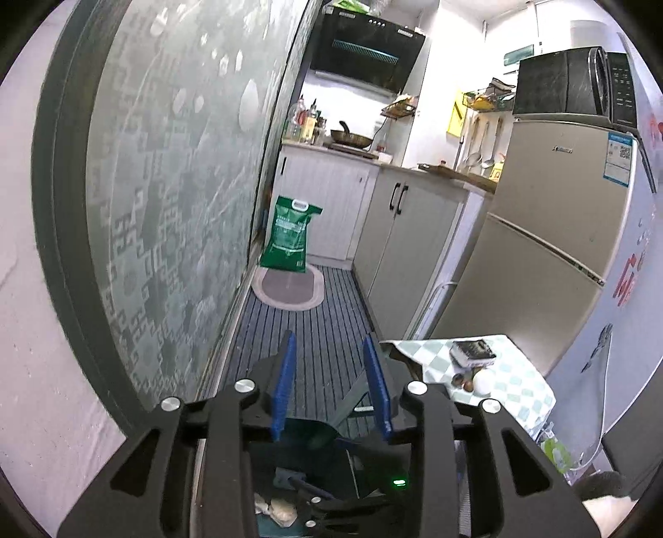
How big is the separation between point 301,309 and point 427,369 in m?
0.912

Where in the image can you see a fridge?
(551, 248)

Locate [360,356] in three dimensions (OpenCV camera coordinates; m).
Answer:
(0.125, 0.335, 0.989)

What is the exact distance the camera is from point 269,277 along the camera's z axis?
4.493 feet

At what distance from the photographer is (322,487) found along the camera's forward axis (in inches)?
16.19

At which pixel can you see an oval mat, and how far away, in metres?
(290, 289), 1.317 metres

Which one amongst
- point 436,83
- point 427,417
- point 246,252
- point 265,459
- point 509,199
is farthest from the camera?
point 436,83

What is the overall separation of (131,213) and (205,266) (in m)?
0.319

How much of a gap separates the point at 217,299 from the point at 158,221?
1.395ft

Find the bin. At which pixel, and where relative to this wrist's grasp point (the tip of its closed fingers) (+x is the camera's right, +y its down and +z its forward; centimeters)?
[307, 435], offset (-4.2, 27.1, 28.2)

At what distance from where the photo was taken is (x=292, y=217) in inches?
56.48

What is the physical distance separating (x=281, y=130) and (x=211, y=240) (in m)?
1.128

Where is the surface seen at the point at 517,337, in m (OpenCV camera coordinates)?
(0.415, 0.139, 0.435)

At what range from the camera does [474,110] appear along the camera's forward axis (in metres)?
1.173

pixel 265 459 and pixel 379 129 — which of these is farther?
pixel 379 129

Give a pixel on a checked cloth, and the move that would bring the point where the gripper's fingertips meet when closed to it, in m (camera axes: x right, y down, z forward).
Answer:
(502, 380), offset (0.302, 0.152, 0.209)

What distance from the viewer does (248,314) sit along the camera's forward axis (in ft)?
3.470

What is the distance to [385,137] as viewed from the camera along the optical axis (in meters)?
1.730

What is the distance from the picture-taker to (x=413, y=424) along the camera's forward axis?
2.64 inches

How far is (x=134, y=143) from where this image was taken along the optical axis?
16.4cm

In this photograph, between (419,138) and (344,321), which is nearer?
(344,321)

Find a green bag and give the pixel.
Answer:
(290, 236)

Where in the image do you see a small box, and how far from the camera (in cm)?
(473, 351), 35.6 cm
